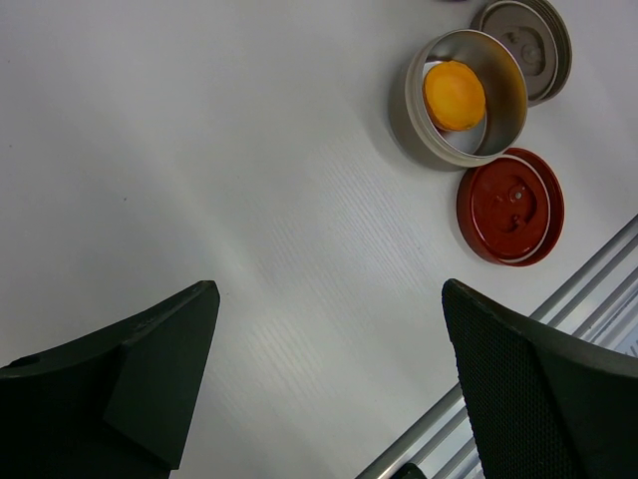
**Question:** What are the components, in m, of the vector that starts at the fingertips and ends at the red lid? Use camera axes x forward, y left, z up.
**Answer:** (0.239, -0.186, 0.052)

